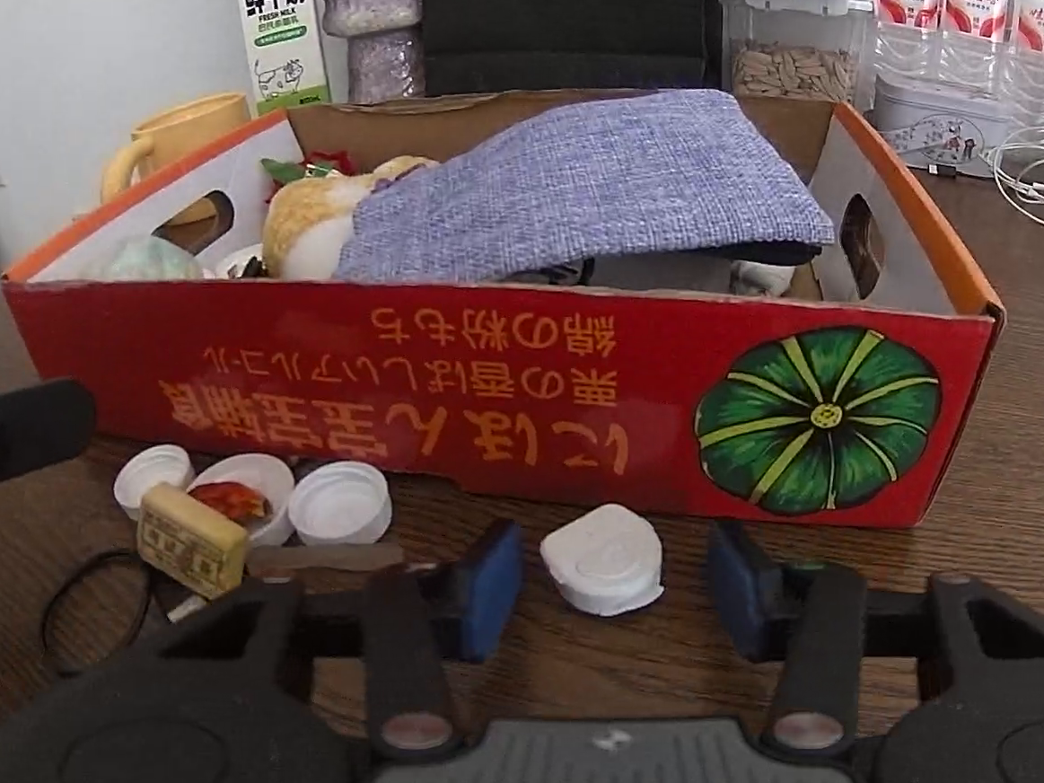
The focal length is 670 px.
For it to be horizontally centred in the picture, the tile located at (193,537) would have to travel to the right.
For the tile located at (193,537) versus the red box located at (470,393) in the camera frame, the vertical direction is down.
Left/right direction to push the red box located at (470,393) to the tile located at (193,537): left.
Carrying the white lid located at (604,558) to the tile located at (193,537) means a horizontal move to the left in the frame.
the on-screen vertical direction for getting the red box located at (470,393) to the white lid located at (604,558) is down
